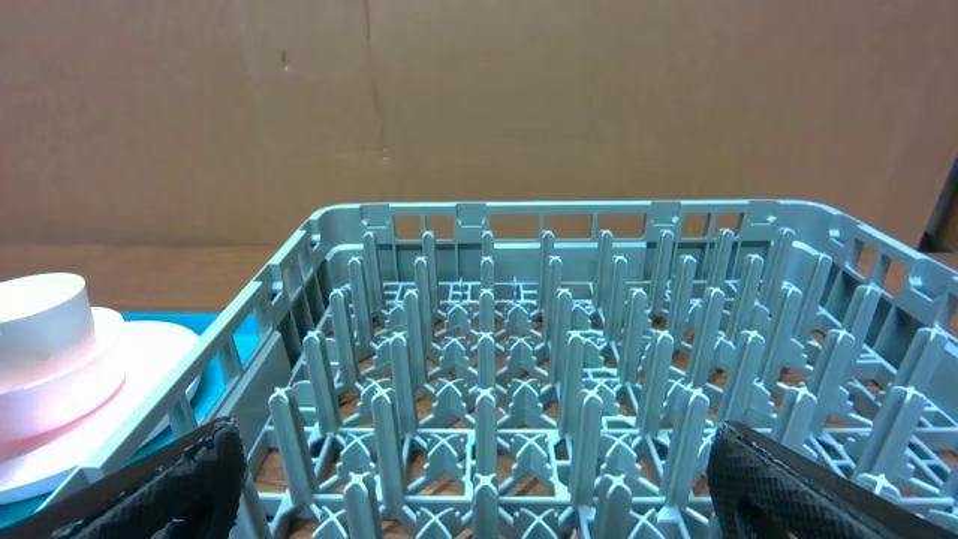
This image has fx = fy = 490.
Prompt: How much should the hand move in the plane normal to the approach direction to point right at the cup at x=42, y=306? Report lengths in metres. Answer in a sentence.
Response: The alignment correction needed for the cup at x=42, y=306 in the gripper frame is 0.293 metres to the left and 0.087 metres down.

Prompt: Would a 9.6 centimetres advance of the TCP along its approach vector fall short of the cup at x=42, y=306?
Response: yes

